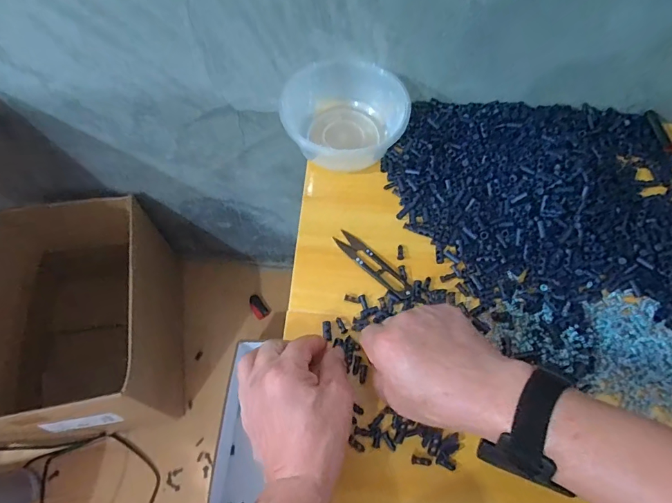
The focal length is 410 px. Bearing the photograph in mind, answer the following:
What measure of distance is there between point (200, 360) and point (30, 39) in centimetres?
62.4

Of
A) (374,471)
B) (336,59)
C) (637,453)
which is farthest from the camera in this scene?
(336,59)

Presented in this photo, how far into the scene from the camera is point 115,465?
0.793m

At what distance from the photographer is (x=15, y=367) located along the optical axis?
0.773 meters

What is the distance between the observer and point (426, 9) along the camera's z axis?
440 mm

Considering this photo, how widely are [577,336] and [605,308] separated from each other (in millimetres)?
55

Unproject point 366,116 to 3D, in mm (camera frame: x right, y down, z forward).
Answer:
(38, -168, 515)

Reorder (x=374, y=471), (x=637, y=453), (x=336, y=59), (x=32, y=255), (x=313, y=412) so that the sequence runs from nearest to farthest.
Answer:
1. (x=637, y=453)
2. (x=313, y=412)
3. (x=374, y=471)
4. (x=336, y=59)
5. (x=32, y=255)

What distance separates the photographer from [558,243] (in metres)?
0.427

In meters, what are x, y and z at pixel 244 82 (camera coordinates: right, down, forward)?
(-0.119, -0.219, 0.537)

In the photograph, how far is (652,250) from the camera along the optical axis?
1.421ft

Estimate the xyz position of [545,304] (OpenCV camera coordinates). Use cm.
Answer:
(20.4, 5.2, 40.3)

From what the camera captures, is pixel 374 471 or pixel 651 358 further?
pixel 651 358

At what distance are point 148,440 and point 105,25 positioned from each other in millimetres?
721

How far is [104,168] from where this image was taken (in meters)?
0.732

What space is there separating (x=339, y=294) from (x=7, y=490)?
0.752m

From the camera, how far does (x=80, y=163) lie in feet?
2.366

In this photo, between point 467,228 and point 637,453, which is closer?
point 637,453

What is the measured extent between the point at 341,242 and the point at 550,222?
0.715ft

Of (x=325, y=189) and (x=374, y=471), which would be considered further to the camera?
(x=325, y=189)

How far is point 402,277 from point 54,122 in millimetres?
591

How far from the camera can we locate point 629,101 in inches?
20.27

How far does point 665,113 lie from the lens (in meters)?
0.552
